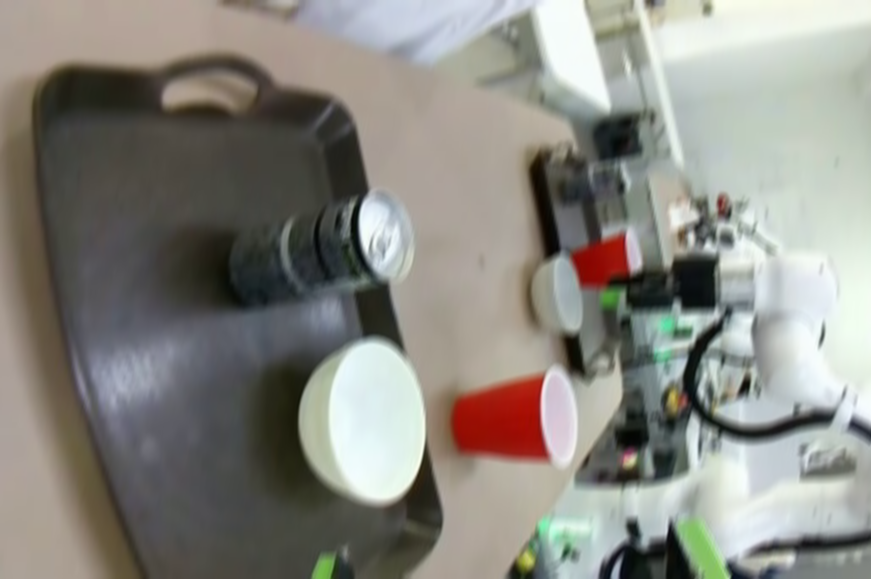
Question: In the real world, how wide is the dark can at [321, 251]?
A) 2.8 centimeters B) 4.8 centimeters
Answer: B

